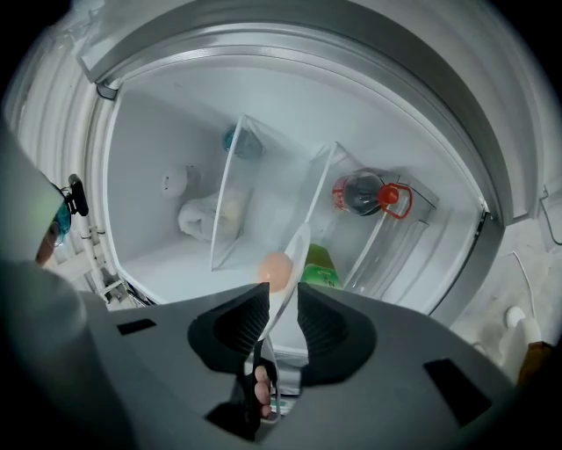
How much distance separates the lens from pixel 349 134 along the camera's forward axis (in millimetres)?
188

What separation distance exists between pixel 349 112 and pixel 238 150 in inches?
11.06

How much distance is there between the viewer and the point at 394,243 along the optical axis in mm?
278

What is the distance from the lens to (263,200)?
54.7cm

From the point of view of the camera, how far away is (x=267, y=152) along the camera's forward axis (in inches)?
19.04

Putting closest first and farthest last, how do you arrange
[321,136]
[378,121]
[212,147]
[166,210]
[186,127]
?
[378,121], [321,136], [186,127], [166,210], [212,147]

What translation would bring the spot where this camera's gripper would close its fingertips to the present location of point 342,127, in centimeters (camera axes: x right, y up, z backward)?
(10.7, 20.7, -7.2)

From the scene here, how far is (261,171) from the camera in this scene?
50.9 centimetres

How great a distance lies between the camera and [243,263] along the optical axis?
0.43 m

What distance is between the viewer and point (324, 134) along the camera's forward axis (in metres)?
0.22

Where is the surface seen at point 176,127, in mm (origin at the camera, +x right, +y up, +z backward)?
(-276, 247, -248)

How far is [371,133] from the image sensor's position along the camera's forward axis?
157 mm

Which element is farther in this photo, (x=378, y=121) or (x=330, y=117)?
(x=330, y=117)

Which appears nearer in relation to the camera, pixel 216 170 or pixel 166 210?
pixel 166 210

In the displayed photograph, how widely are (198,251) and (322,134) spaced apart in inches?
18.33

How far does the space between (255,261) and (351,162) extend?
431 mm

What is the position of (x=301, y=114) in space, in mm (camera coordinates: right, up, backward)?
(33, 177, -182)

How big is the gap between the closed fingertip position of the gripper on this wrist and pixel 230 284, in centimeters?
28.0

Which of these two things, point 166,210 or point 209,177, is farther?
point 209,177

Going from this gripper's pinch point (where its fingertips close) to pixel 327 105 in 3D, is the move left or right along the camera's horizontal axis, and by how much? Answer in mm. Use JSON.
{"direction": "right", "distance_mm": 67}

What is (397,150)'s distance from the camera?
16.2 centimetres

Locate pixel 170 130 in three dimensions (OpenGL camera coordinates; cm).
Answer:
(-28.2, 23.3, -23.8)

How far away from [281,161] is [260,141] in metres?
0.14

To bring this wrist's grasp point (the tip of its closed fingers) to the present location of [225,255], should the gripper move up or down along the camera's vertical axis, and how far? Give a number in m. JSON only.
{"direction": "down", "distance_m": 0.059}

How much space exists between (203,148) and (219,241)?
1.105 feet

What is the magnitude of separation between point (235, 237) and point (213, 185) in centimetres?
23.0

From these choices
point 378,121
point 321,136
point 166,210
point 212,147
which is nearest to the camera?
point 378,121
